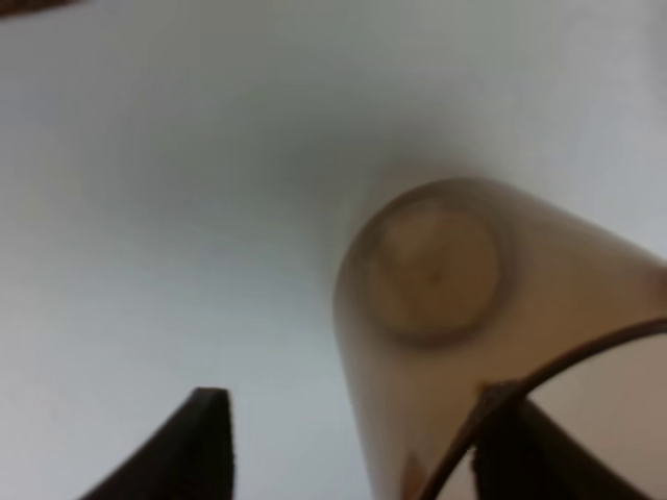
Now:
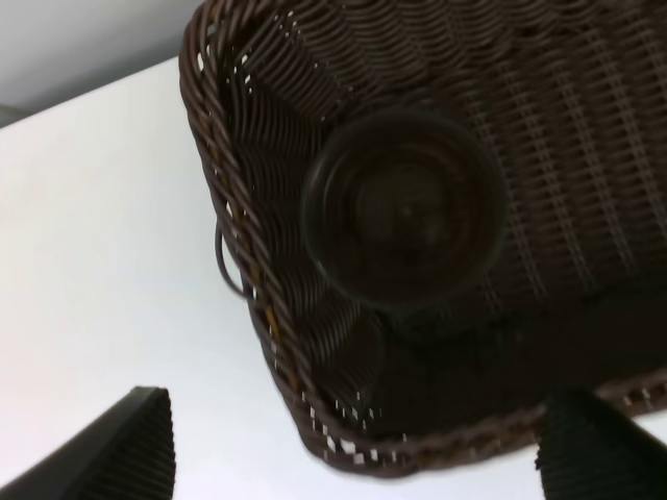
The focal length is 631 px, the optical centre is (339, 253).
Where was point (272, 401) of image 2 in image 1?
out of view
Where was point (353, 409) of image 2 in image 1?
out of view
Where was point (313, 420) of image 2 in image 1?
out of view
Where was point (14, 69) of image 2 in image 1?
out of view
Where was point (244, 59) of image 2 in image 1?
out of view
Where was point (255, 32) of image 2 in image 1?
out of view
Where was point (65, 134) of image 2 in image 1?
out of view
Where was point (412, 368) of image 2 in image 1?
out of view
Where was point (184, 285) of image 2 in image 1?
out of view
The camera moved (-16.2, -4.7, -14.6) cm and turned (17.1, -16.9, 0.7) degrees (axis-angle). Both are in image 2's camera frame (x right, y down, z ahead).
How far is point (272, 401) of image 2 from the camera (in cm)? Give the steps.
Match in image 1: out of view, so can't triangulate
Depth by eye ~ 32.8 cm
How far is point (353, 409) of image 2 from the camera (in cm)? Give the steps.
Match in image 1: out of view, so can't triangulate
Depth by eye ~ 24.4 cm
